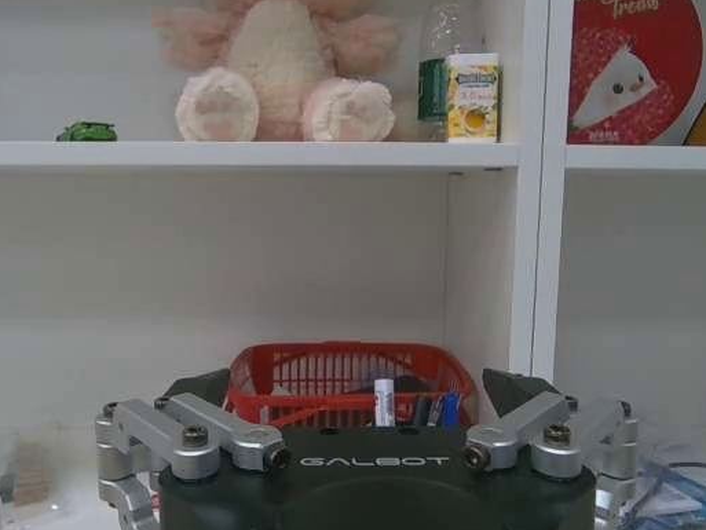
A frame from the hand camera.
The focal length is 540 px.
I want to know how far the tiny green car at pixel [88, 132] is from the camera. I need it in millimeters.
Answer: Relative to the camera, the tiny green car at pixel [88, 132] sits at a depth of 475 mm.
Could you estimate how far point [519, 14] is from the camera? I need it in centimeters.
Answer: From the viewpoint of this photo, point [519, 14] is 43.6 cm away.
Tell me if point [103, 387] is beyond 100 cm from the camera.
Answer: no
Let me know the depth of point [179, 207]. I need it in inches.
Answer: The range from the camera to point [179, 207] is 26.0 in.
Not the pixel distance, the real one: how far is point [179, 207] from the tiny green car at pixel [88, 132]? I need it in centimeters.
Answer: In the real scene, point [179, 207] and the tiny green car at pixel [88, 132] are separated by 19.3 cm, point to point.
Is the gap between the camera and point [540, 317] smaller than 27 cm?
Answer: no
